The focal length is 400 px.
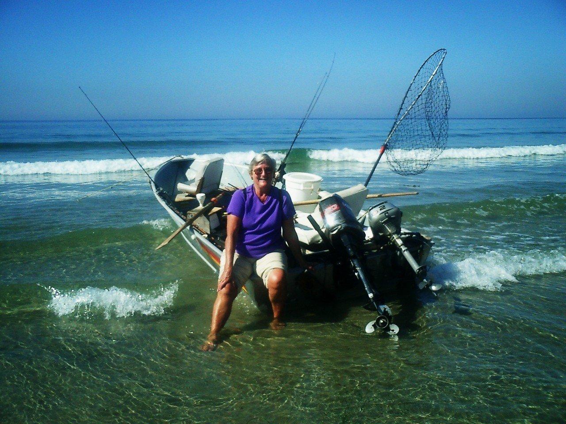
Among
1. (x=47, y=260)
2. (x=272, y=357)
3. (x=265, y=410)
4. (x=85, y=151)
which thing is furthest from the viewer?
(x=85, y=151)

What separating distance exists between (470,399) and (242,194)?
9.19 feet

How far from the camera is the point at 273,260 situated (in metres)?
4.23

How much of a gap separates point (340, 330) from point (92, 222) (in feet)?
22.5

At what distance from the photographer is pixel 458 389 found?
3.42 meters

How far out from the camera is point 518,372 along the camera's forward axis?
3658mm

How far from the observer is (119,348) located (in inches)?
166

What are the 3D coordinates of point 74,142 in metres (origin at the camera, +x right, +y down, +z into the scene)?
(-15.85, -5.29, 30.30)

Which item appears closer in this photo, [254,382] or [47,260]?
[254,382]

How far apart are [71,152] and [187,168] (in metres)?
20.0

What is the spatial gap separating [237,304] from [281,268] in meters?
1.30

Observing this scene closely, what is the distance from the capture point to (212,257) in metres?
5.48

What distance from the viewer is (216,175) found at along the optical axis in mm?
8406

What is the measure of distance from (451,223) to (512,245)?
178 centimetres

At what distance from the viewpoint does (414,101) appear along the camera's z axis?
6.26m

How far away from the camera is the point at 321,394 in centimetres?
338

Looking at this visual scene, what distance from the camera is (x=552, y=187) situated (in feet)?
44.8

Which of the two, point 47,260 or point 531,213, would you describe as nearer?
point 47,260

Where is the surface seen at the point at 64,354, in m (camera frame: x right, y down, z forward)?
(-2.26, 1.48, 4.12)

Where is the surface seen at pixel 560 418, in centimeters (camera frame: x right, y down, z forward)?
(214, 159, 307)

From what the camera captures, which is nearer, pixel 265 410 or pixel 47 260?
pixel 265 410

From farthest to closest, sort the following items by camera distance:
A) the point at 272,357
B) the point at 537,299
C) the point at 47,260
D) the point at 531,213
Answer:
the point at 531,213 → the point at 47,260 → the point at 537,299 → the point at 272,357

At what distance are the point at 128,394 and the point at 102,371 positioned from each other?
51cm
